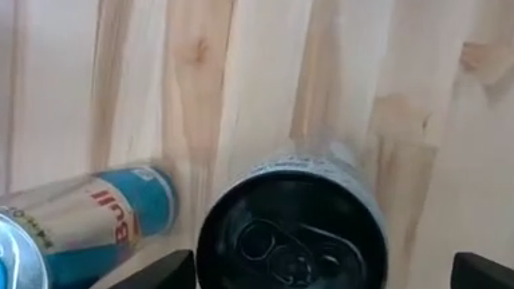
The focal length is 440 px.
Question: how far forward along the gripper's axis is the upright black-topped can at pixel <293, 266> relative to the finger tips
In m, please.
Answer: Close to 0.008 m.

